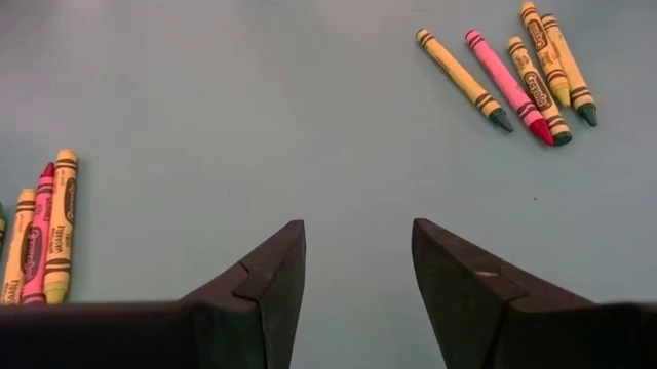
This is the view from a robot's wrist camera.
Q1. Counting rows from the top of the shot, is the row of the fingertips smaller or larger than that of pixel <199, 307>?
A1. Smaller

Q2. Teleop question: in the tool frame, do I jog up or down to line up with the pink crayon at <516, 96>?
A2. up

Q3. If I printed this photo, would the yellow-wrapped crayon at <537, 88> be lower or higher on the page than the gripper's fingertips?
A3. Higher

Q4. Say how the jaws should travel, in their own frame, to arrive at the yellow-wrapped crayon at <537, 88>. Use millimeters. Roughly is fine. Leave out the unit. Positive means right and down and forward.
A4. +105, -40, +92

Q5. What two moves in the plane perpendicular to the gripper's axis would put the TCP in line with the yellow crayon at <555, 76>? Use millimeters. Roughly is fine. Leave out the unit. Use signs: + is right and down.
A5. +118, -46

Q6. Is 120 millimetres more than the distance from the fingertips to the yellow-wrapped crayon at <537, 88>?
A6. Nope

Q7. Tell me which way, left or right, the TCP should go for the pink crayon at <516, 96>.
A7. right

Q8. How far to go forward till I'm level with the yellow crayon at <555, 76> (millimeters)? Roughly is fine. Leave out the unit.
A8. 99

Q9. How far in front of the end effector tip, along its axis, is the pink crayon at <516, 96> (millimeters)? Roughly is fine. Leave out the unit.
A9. 89

